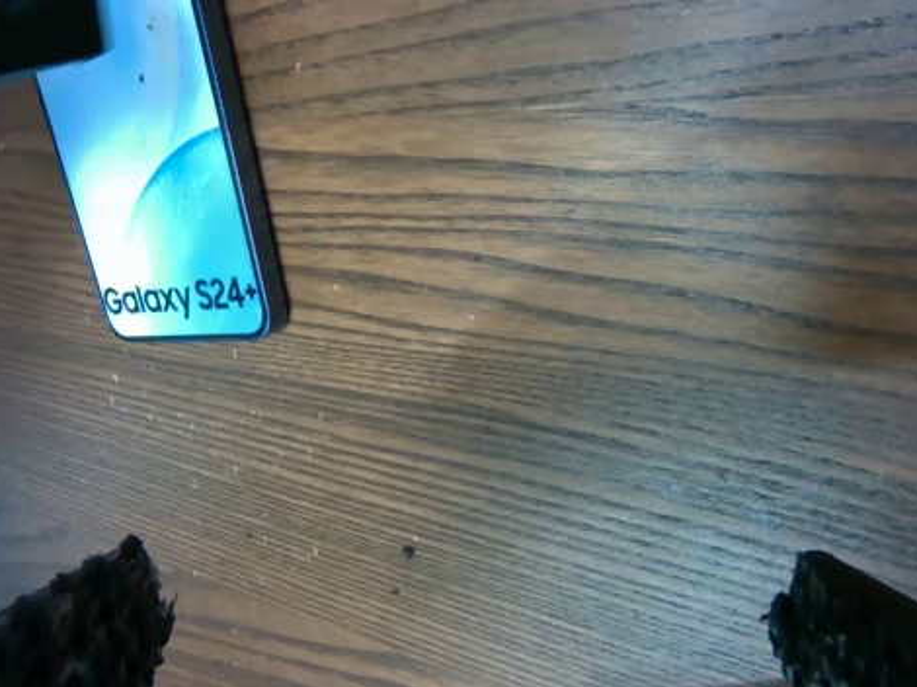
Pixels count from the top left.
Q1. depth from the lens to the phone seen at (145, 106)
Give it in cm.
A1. around 17.3 cm

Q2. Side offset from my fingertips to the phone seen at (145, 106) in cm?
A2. 9.4 cm to the left

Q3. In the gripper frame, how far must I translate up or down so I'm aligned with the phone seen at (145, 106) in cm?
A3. 6.0 cm up

